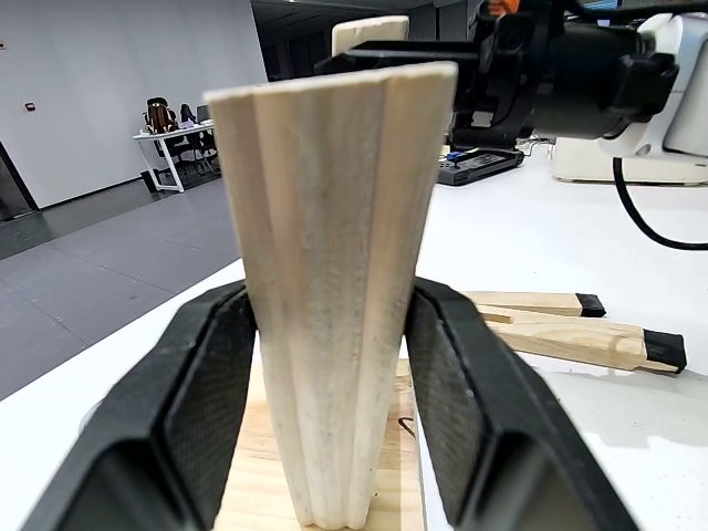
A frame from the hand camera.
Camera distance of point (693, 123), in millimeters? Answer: 135 mm
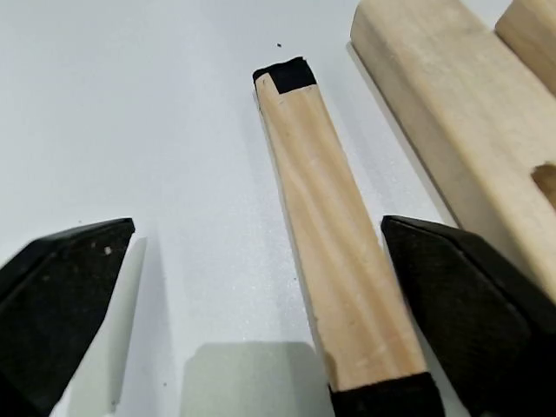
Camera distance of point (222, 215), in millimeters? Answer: 112 mm
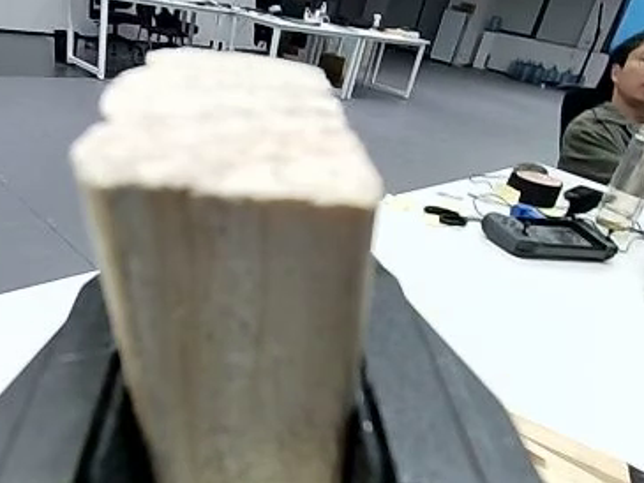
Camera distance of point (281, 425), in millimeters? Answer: 60 mm
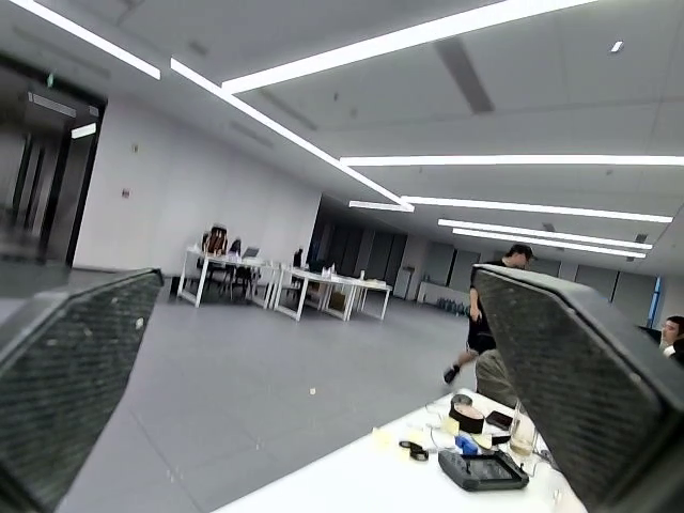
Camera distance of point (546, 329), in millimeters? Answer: 65 mm
